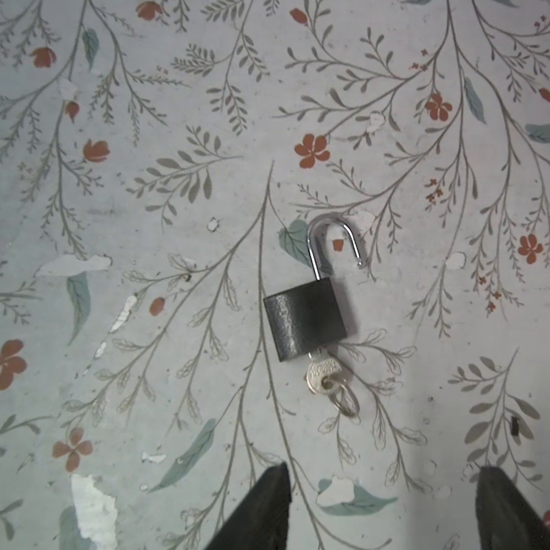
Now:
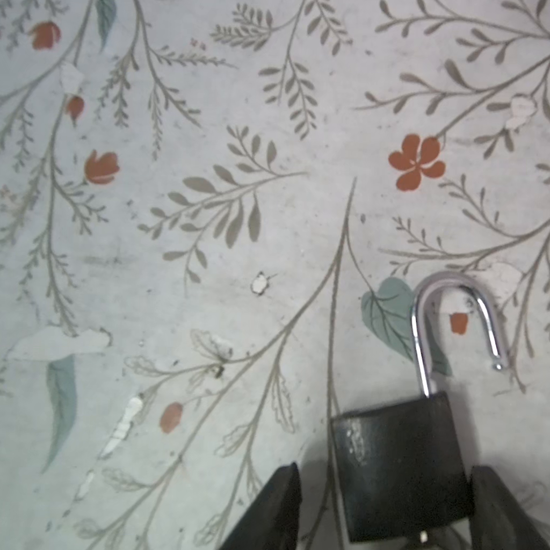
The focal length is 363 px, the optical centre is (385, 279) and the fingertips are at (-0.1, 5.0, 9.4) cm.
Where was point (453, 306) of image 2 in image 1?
[334, 236]
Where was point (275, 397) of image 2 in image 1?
[225, 291]
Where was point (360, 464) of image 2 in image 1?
[282, 317]
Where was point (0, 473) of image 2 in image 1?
[38, 347]
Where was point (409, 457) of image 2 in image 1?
[310, 311]
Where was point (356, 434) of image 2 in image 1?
[278, 301]
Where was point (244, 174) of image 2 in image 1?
[199, 157]
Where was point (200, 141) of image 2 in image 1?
[167, 135]
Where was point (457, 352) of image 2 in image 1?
[337, 261]
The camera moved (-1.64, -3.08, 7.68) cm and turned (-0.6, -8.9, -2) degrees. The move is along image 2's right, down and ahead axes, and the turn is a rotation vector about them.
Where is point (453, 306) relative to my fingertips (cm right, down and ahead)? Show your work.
Match in image 1: (334, 236)
Lens distortion: small, but non-square pixels can throw off triangulation
Estimated depth ≈ 10.9 cm
Right of the camera = (x − centre x) × depth ÷ focal length = (453 − 385) × 10.9 ÷ 363 = 2.0 cm
Down from the camera = (y − centre y) × depth ÷ focal length = (306 − 279) × 10.9 ÷ 363 = 0.8 cm
Offset = (right, down, depth) − fingertips = (2.0, 0.8, 10.9) − (-0.1, 5.0, 9.4) = (2.1, -4.2, 1.5) cm
Is that point where the fingertips would close? no
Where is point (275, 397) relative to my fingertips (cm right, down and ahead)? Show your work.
Match in image 1: (225, 291)
Lens distortion: small
Without the rotation = (225, 291) rotated by (0.6, 8.9, 2) degrees = (288, 282)
Disparity in y = 282 − 397 = -115 px
Pixels from centre = 282 − 279 = 3 px
Depth = (focal length × move down − pixels from centre × move ahead) ÷ disparity = (363 × (-3.08) − 3 × 7.68) ÷ (-115) = (-1118.04 − 23.04) ÷ (-115) = -1141.08 ÷ (-115) = 9.9 cm
Right of the camera ≈ -3.0 cm
Down from the camera ≈ 3.0 cm
Offset = (right, down, depth) − fingertips = (-3.0, 3.0, 9.9) − (-0.1, 5.0, 9.4) = (-2.9, -2.0, 0.5) cm
Is that point where the fingertips would close? maybe
